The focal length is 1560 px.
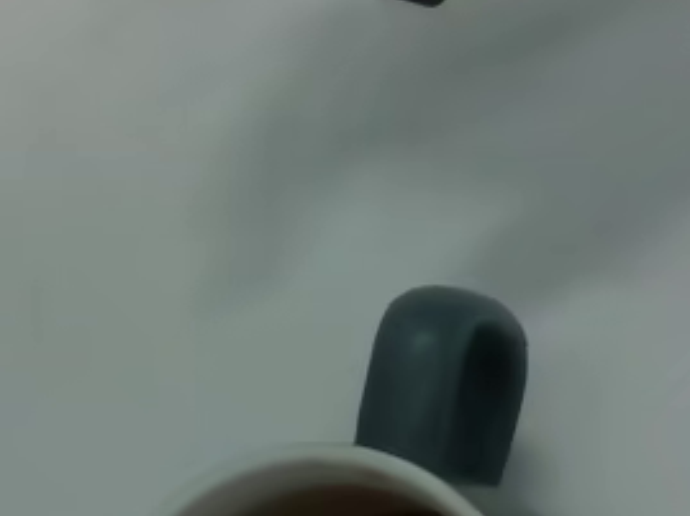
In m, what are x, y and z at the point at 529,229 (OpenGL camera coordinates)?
(0.034, 0.005, -0.299)

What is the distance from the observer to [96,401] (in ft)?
1.080

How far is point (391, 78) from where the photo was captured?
0.318 meters

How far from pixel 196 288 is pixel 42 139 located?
0.184 feet

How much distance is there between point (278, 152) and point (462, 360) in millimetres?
93

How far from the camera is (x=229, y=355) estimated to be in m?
0.318

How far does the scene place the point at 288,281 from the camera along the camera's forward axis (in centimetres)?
31.6

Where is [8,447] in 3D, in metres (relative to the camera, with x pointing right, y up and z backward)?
(-0.073, -0.042, -0.336)

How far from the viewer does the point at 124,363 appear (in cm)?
32.8

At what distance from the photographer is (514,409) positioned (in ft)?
0.881

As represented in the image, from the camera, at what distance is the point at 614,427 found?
28.3 cm

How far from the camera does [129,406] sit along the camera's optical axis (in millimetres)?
325

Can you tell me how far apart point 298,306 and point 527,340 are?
47 mm

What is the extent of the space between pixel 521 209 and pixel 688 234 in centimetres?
3.0

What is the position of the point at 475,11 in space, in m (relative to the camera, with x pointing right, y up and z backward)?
(0.025, 0.047, -0.314)

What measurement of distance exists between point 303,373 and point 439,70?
0.064 meters

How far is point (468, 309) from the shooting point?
0.249 m
